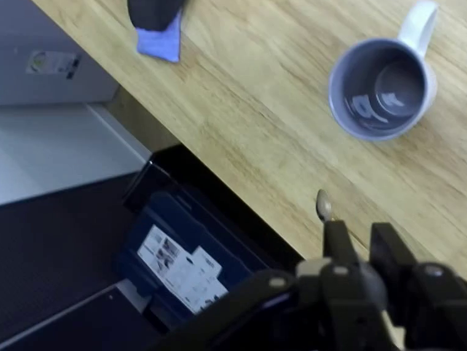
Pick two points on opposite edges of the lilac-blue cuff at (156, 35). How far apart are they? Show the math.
Physical size ≈ 5.5 cm
Opposite edges: (137, 35), (179, 37)
Size in the image = √((179 - 137)² + (37 - 35)²) = 42 px
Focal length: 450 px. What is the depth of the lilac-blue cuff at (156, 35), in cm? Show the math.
Depth = focal length × physical size / size in the image = 450 × 5.5 / 42 = 58.9 cm
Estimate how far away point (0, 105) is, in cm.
121.9
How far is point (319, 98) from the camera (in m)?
0.525
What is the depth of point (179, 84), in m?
0.605
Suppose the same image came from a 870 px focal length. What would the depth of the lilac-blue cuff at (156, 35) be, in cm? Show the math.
Depth = focal length × physical size / size in the image = 870 × 5.5 / 42 = 113.9 cm
